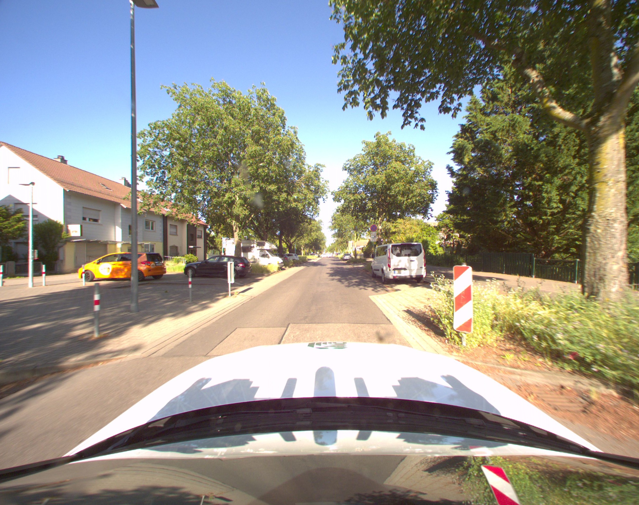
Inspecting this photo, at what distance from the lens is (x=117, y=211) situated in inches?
931

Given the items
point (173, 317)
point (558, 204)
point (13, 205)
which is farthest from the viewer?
point (13, 205)

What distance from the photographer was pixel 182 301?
7.82 m

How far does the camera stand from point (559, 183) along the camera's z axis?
10.3 metres

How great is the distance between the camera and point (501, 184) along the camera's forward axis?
36.2ft

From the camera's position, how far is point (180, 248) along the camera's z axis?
3497 centimetres

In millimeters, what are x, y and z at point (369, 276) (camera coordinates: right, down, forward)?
(3213, 1722, 16806)

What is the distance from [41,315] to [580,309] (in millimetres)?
10999

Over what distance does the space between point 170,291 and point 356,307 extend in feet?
24.9

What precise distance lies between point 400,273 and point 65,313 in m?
11.3

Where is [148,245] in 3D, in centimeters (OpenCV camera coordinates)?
(-2099, -70, 2850)

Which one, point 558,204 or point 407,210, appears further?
point 407,210

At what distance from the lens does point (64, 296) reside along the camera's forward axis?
858 cm

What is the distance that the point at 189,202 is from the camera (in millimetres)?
16703

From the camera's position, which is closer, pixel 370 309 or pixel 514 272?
pixel 370 309

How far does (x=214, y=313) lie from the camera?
20.9ft

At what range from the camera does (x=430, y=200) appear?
56.9 feet

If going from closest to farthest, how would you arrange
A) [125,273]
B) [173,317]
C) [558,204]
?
[173,317]
[558,204]
[125,273]

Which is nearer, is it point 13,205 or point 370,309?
point 370,309

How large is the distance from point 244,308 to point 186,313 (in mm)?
1447

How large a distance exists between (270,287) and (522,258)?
12.7 m

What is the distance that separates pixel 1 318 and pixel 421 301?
10.7 m

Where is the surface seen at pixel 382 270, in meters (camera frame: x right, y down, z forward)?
(3.03, 0.99, 12.36)
